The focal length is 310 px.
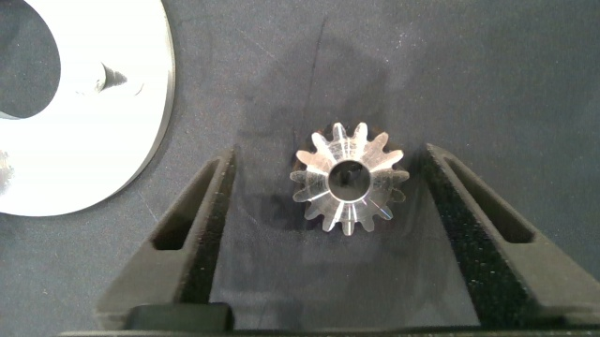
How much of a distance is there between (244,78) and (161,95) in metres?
0.034

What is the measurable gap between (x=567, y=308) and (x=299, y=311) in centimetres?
11.4

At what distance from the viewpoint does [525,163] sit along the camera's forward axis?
0.126 metres

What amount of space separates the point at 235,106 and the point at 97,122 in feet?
0.192

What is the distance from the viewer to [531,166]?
0.413 ft

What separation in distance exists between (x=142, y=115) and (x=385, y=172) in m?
0.100

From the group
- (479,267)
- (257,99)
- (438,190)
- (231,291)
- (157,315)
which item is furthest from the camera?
(231,291)

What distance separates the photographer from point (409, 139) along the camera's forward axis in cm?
12.6

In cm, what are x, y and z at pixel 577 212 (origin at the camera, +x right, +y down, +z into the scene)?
(11.7, 1.9, 13.0)

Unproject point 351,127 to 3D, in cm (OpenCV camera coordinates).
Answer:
(1.9, -1.7, 12.7)

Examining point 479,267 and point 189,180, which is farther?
point 189,180

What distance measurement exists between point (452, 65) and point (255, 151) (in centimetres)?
8.7

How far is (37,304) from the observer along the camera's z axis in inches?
6.27

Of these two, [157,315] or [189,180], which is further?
[189,180]

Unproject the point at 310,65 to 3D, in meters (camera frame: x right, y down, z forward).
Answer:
(0.003, -0.042, 0.122)

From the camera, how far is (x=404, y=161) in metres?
0.129

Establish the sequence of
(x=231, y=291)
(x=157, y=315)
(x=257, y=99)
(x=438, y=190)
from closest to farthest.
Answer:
(x=157, y=315) < (x=438, y=190) < (x=257, y=99) < (x=231, y=291)

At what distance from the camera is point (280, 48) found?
12.2cm

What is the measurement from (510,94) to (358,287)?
0.349ft

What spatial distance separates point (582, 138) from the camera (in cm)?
12.2

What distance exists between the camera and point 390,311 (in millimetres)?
148

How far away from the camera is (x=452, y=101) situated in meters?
0.122

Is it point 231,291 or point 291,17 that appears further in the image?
point 231,291
